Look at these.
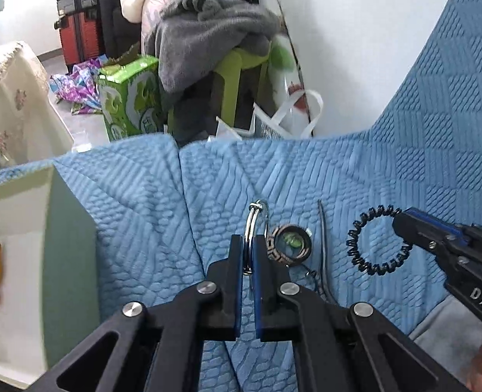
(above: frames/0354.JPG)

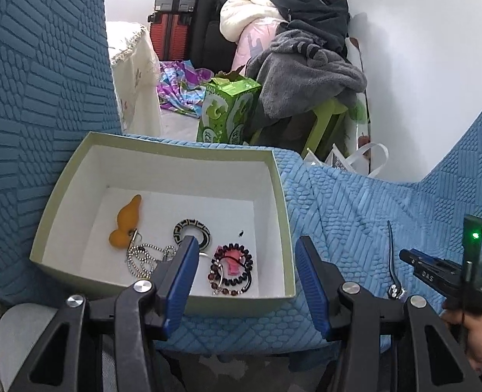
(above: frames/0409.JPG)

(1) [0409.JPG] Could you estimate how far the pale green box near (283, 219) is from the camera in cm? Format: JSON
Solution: {"estimate_cm": 24.0}
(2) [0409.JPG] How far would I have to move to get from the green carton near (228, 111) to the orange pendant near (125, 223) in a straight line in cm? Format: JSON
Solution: {"estimate_cm": 56.1}
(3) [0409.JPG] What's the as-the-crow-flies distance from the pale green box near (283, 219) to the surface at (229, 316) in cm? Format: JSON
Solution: {"estimate_cm": 13.0}
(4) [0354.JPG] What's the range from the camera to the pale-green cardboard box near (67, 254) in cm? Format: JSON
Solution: {"estimate_cm": 15.4}
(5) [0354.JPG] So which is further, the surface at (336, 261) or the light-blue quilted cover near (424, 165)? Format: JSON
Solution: {"estimate": "light-blue quilted cover near (424, 165)"}
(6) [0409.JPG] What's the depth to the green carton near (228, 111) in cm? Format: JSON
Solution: {"estimate_cm": 73.9}
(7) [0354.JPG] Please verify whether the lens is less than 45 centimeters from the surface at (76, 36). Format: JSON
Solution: {"estimate": false}
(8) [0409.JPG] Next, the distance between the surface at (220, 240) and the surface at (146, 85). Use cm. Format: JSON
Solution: {"estimate_cm": 56.8}
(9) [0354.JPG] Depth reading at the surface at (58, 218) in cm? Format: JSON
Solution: {"estimate_cm": 14.8}
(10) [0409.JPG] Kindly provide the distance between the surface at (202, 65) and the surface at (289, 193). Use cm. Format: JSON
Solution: {"estimate_cm": 124.6}
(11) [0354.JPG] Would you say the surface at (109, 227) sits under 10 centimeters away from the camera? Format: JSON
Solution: {"estimate": false}
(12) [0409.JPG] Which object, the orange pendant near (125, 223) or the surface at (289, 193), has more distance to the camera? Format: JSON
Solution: {"estimate": "surface at (289, 193)"}
